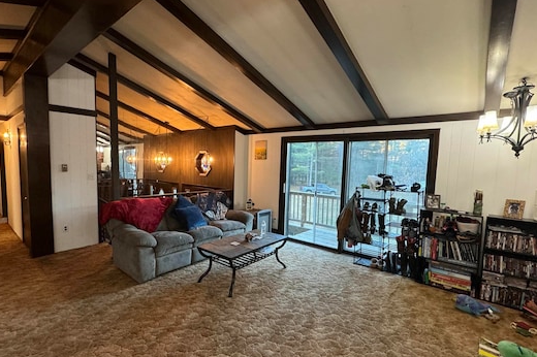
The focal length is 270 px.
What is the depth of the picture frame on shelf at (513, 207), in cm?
337.1
